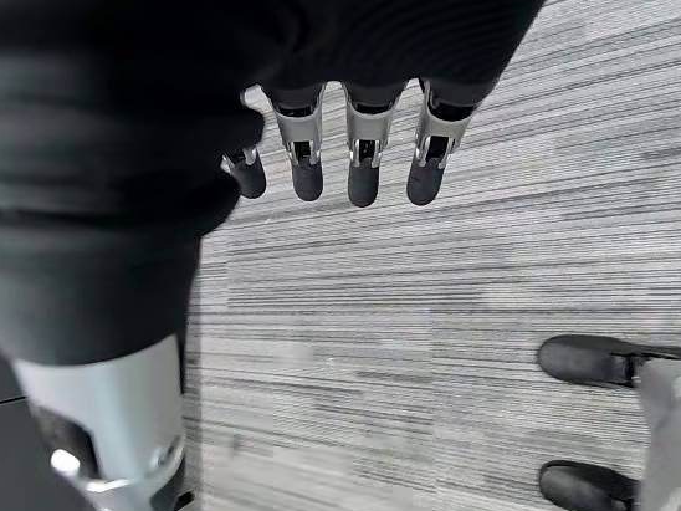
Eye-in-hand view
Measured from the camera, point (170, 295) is 6 cm away.
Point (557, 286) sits 54 cm from the camera.
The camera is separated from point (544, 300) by 55 cm.
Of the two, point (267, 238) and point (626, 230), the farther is point (267, 238).
